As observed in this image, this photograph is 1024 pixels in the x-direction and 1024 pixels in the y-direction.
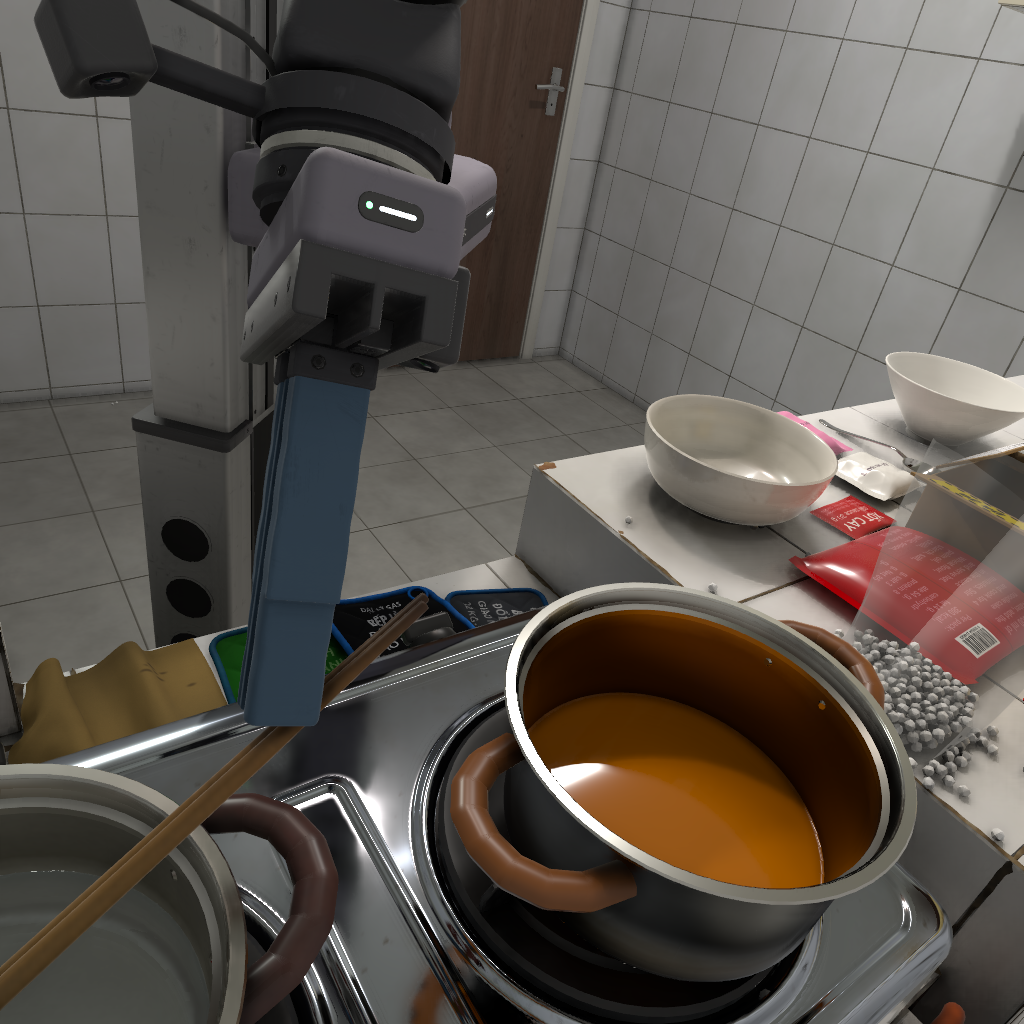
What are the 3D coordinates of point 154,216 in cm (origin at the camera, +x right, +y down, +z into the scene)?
(-33.3, -27.5, 72.7)

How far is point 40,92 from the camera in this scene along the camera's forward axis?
6.440ft

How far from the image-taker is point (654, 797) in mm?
446

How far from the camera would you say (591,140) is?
2.95 metres

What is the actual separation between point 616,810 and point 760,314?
2.38m

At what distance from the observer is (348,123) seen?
247 mm

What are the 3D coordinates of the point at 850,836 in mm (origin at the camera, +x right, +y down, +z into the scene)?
(175, 168, 404)

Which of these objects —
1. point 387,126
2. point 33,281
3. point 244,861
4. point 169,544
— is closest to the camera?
point 387,126

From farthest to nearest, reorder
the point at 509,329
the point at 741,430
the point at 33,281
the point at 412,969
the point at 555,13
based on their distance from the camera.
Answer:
1. the point at 509,329
2. the point at 555,13
3. the point at 33,281
4. the point at 741,430
5. the point at 412,969

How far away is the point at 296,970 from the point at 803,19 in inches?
105.91

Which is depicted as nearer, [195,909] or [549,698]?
[195,909]

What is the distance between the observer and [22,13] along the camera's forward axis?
186.7 centimetres

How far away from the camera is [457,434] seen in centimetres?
261.5

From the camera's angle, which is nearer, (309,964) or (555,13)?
(309,964)

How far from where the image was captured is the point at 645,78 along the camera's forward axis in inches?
108.62

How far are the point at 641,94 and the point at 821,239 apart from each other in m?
0.94

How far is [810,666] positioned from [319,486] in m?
0.32

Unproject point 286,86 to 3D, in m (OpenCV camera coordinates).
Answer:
(-0.071, -0.135, 0.248)

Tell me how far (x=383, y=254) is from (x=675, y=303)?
2771 mm

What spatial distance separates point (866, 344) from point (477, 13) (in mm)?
1591

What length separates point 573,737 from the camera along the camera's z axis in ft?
1.55

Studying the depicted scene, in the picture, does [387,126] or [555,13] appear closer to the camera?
[387,126]

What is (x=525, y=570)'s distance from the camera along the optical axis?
0.83m
